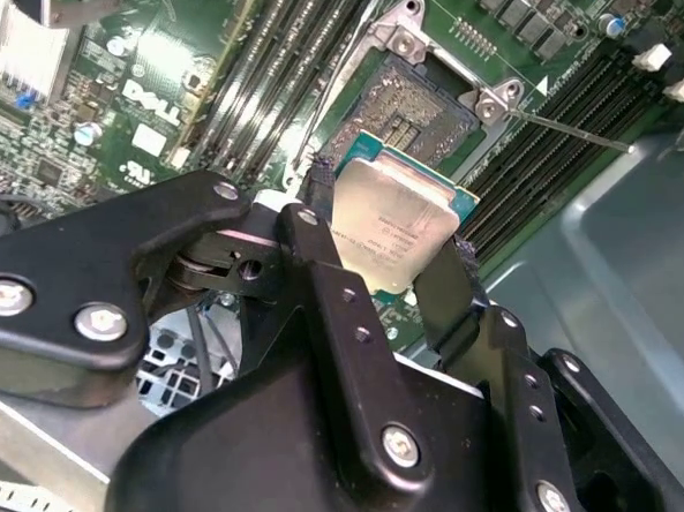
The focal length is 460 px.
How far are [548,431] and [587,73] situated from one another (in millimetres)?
166

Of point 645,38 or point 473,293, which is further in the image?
point 645,38

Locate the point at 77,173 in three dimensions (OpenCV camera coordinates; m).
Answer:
(-0.132, -0.041, 0.228)

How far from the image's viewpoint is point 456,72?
18.9 cm

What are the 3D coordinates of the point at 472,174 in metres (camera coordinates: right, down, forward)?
(0.063, -0.039, 0.219)

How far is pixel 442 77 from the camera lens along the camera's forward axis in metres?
0.194

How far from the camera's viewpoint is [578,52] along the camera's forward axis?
187 mm

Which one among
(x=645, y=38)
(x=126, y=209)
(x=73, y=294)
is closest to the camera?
(x=73, y=294)

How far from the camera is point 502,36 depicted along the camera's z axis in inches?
7.28

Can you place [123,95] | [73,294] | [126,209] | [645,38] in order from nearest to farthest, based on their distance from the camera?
[73,294]
[126,209]
[645,38]
[123,95]

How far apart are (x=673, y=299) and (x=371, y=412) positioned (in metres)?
0.149

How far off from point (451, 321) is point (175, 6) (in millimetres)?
164

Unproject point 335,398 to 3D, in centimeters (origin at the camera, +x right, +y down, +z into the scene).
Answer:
(-0.1, 2.1, 6.7)

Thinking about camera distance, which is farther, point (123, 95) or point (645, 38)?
point (123, 95)

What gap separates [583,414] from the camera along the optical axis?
0.101 m

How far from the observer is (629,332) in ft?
0.548

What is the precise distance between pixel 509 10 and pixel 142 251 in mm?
167

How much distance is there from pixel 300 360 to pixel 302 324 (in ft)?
0.037

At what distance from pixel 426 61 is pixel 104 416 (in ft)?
0.585

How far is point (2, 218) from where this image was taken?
0.248m

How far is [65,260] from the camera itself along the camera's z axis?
0.067m

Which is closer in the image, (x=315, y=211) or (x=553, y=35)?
(x=315, y=211)

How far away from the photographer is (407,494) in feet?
0.187
